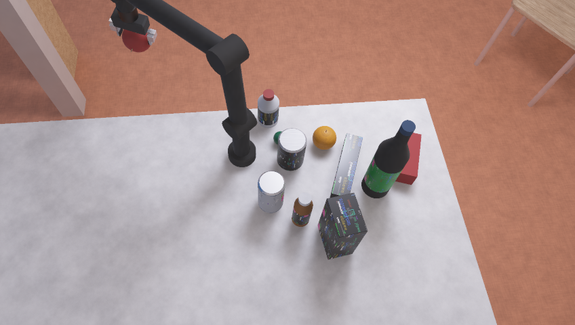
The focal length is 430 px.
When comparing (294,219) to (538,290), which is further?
(538,290)

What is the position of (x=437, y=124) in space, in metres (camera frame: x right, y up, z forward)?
(0.811, 0.208, 2.321)

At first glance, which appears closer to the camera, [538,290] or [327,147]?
[327,147]

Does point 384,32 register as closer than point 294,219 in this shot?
No

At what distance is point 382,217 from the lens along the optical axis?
112.4 centimetres

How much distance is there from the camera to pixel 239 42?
2.723 feet

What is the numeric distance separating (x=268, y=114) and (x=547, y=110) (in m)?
1.962

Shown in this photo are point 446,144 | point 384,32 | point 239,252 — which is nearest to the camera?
point 239,252

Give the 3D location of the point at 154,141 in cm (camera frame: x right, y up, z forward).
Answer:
(-37.0, 5.8, 119.4)

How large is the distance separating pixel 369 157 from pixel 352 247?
0.299 meters

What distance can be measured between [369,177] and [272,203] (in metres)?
0.255

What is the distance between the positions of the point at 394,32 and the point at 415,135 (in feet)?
5.363

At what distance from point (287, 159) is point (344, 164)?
0.158 m

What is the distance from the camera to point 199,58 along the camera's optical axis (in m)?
2.446

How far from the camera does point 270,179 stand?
1.024 m

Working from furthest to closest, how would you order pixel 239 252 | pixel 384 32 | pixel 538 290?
pixel 384 32
pixel 538 290
pixel 239 252

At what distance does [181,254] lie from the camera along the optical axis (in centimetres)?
105.0

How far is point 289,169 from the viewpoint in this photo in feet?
3.813

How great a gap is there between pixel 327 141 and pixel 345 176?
0.109m

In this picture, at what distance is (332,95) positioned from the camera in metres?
2.373

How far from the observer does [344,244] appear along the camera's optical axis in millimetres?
972

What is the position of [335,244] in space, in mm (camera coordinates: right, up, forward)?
(108, -183, 952)

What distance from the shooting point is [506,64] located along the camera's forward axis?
100.37 inches
